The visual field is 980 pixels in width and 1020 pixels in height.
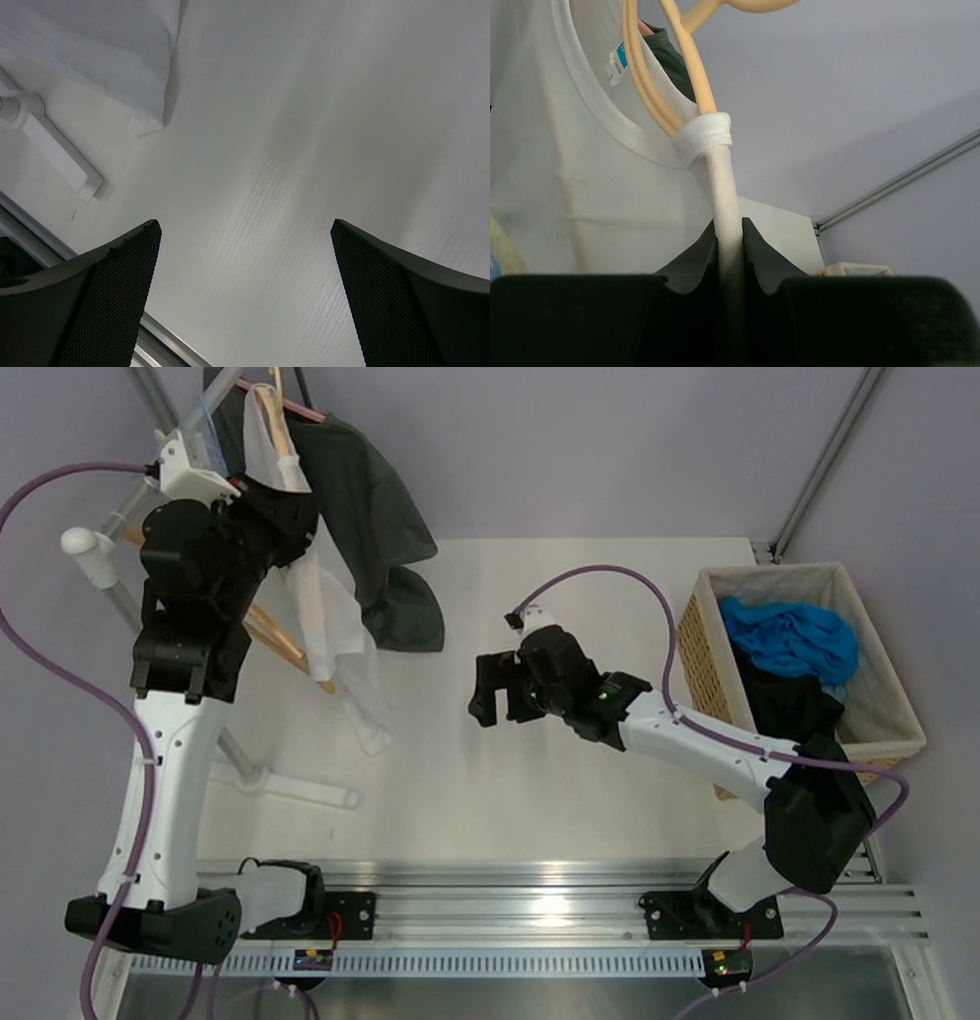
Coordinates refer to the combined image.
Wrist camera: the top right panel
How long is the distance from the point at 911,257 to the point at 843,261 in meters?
0.225

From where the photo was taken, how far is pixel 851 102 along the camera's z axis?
0.649m

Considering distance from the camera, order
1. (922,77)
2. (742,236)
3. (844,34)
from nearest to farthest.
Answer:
(742,236), (844,34), (922,77)

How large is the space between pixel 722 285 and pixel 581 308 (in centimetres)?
7.8

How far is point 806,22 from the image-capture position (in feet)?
1.601

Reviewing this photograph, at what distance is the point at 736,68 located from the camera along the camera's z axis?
54.3 cm

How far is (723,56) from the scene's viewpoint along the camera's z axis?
0.519 metres

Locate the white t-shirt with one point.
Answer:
(605, 191)

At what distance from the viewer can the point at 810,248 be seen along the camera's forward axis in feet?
3.253

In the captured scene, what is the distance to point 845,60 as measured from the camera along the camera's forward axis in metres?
0.560

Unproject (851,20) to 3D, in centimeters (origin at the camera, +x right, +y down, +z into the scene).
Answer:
(19.4, -27.9, 49.6)

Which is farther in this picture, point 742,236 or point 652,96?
point 652,96

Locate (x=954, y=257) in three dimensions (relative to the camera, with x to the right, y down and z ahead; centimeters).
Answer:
(57.2, 18.8, 77.3)

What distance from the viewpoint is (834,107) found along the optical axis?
65.3cm

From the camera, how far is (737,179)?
83.5 cm

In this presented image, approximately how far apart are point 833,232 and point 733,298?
3.465 ft

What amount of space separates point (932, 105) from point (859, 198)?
0.396 m

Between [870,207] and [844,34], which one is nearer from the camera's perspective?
[844,34]
